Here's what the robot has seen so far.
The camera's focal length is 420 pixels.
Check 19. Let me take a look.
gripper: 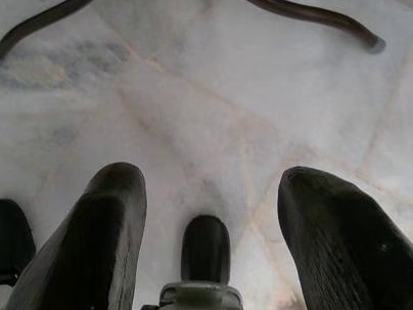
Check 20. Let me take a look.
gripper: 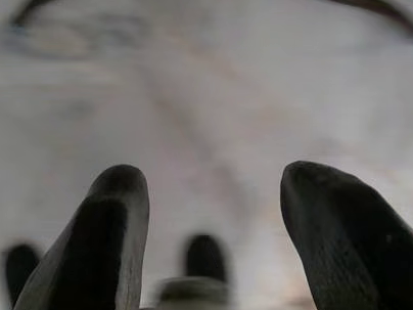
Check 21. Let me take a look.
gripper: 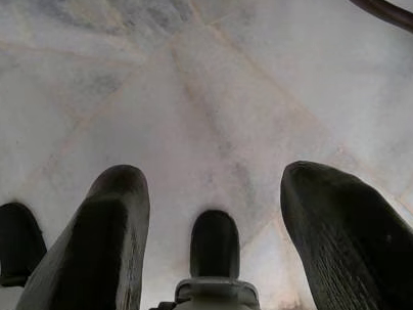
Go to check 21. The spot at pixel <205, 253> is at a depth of sixty centimetres.
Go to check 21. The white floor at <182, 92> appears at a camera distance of sixty-five centimetres.
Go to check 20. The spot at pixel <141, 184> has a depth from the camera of nine centimetres.
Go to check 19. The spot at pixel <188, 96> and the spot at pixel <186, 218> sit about twenty centimetres from each other.
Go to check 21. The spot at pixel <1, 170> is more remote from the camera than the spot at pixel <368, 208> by fifty-seven centimetres.
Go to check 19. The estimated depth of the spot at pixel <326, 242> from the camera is eight centimetres.
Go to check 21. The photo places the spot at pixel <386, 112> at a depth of sixty-five centimetres.
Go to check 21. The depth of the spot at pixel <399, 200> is sixty-five centimetres.
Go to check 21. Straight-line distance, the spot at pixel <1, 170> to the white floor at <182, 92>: thirty-two centimetres.
